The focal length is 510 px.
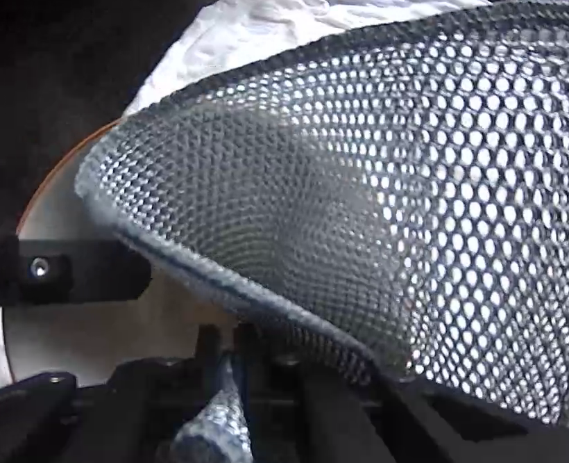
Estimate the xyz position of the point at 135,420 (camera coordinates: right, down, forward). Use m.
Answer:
(-0.021, 0.028, 0.071)

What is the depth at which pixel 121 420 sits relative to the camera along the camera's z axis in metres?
0.071

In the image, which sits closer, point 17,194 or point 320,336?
point 320,336

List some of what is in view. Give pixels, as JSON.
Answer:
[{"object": "grey mesh scrubbing cloth", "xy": [401, 195]}]

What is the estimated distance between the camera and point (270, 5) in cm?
31.8

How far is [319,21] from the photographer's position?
0.307 meters

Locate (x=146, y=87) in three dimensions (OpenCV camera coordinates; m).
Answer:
(-0.083, -0.088, 0.299)

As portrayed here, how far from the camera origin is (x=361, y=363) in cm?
9.2

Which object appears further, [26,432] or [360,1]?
[360,1]

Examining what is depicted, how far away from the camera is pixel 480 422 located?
0.245 feet

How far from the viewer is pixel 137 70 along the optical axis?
317mm

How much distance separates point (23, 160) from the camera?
0.949 feet

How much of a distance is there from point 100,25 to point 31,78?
7.0cm

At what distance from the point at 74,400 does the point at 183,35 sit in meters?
0.293

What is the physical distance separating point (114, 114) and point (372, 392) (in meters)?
0.256

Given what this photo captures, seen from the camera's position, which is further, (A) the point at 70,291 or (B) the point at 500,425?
(A) the point at 70,291

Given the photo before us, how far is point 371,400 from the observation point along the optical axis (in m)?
0.086

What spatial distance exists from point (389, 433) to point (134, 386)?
0.043 meters
